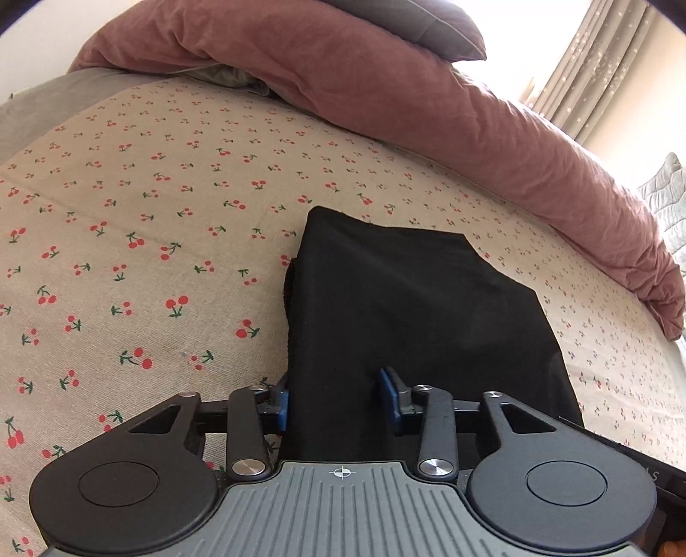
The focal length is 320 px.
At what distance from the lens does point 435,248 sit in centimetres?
26.6

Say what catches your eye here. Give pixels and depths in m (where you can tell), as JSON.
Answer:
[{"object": "grey pillow", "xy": [411, 21]}, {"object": "cherry-print bed sheet", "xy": [128, 256], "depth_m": 0.178}, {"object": "pink duvet", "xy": [386, 94], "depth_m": 0.386}, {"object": "black pants", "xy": [411, 309], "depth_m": 0.204}]

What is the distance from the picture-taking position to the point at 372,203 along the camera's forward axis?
12.82 inches

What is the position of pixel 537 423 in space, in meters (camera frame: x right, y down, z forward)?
(0.054, 0.035, 0.073)

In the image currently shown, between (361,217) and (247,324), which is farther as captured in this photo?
(361,217)

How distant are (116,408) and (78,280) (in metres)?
0.091

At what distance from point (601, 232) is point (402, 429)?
2.340 feet

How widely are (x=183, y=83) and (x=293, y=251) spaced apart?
41.6cm

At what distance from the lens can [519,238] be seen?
43.8 cm

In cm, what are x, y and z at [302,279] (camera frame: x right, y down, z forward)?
(-2.3, -1.1, 18.0)

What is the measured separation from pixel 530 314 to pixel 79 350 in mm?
336

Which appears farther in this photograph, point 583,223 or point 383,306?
point 583,223

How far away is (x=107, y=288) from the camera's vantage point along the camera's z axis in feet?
0.520

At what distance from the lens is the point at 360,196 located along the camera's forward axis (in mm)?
325

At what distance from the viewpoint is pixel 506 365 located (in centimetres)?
21.3

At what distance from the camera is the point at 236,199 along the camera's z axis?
0.831ft

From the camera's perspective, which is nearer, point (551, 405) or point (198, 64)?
point (551, 405)

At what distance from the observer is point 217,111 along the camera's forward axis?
352mm
